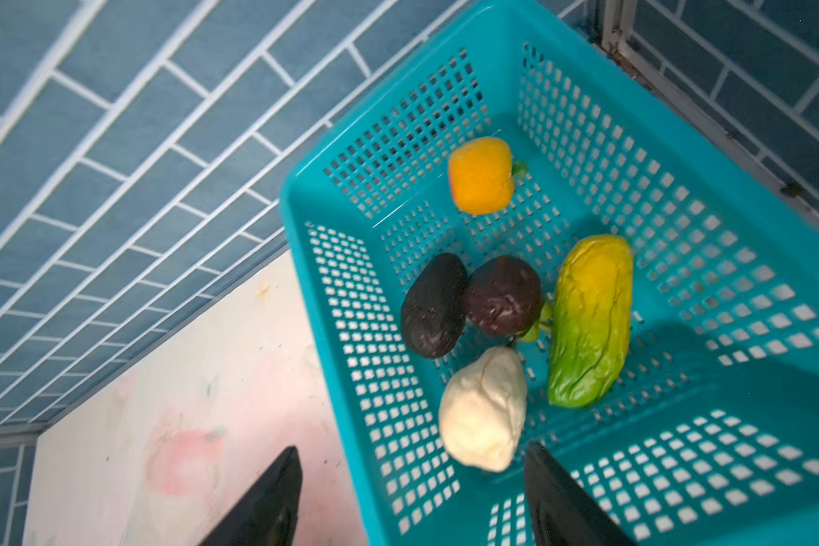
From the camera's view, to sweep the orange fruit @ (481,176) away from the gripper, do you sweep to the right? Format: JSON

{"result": "yes"}

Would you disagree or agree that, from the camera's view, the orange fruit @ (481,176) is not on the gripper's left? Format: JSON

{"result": "agree"}

